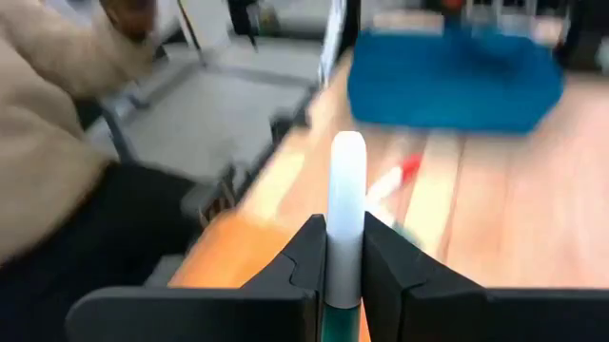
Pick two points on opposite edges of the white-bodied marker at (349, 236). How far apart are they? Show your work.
Real span: about 1.0 cm
Edges: (326, 235), (363, 237)
Span in the image = sqrt((363 - 326)^2 + (237 - 235)^2) = 37 px
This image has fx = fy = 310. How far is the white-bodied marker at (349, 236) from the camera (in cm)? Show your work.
Depth = focal length * real span / span in the image = 310 * 1.0 / 37 = 8.4 cm
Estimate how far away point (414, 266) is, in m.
0.066
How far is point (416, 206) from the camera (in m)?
0.342
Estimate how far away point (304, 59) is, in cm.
229.0
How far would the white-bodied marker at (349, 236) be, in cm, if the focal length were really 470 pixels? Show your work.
Depth = focal length * real span / span in the image = 470 * 1.0 / 37 = 12.7 cm
